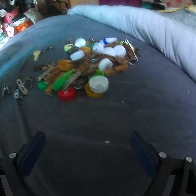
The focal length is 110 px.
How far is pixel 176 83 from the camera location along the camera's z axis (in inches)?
7.69

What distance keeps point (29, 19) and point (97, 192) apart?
2232 mm

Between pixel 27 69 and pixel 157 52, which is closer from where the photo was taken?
pixel 27 69

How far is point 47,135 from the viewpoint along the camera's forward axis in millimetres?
133

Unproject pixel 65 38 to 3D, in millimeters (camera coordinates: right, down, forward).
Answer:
(-122, -241, 372)

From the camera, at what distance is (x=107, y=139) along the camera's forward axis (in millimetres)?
132

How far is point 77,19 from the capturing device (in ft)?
2.07

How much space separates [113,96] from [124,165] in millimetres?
109

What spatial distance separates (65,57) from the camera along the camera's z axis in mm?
267

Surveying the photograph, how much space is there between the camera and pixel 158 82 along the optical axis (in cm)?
19.7

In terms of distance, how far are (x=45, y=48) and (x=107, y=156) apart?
37.0cm

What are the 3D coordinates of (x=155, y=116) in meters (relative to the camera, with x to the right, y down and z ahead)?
(0.089, 0.028, 0.148)

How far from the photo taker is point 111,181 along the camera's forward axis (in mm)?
95

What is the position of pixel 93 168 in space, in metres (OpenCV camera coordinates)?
(-0.004, 0.082, 0.107)

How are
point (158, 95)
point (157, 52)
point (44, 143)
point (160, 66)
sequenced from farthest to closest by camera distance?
point (157, 52)
point (160, 66)
point (158, 95)
point (44, 143)

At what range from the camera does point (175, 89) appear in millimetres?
184

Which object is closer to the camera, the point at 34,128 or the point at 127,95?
the point at 34,128

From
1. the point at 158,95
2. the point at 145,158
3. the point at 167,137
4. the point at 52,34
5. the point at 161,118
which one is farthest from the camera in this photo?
the point at 52,34

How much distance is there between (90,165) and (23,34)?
0.92m

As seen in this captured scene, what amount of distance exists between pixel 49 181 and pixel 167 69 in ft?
1.06

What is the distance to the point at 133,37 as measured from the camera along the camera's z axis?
36.6 cm

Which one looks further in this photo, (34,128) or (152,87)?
(152,87)

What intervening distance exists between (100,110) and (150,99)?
8.8 cm
